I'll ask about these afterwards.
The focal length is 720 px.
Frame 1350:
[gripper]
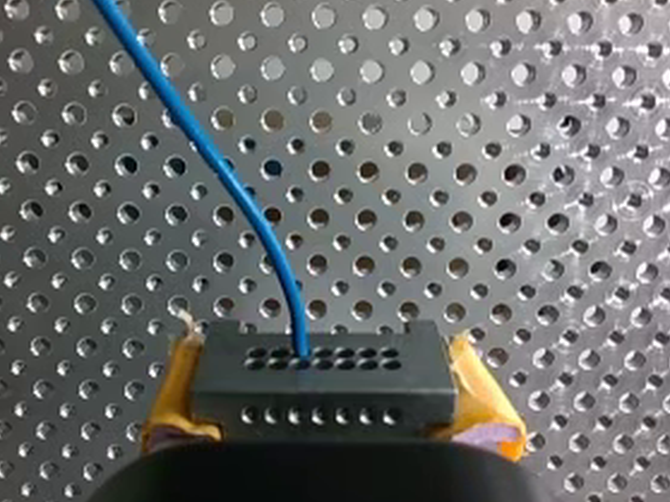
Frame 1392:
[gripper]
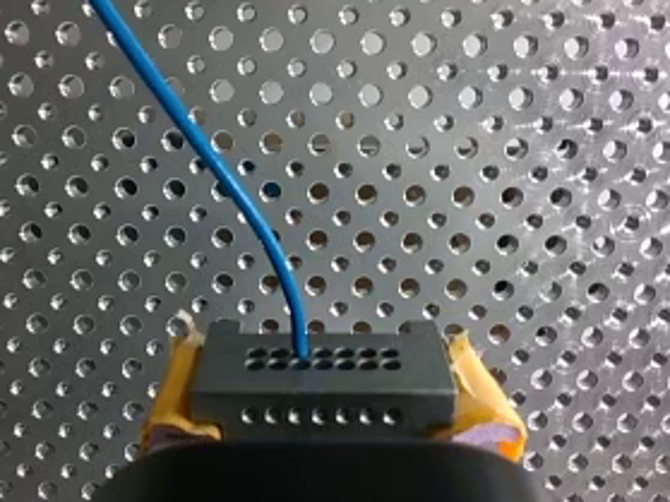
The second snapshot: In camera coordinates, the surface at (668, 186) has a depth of 30.6 cm.
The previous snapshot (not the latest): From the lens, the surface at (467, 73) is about 29.8 cm away.
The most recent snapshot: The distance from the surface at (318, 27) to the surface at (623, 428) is 22.2 cm.
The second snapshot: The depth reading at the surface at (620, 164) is 30.3 cm.
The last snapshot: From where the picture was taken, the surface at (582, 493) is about 33.7 cm away.
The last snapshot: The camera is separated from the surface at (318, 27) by 28.6 cm.
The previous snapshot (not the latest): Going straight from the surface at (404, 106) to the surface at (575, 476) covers 19.0 cm.
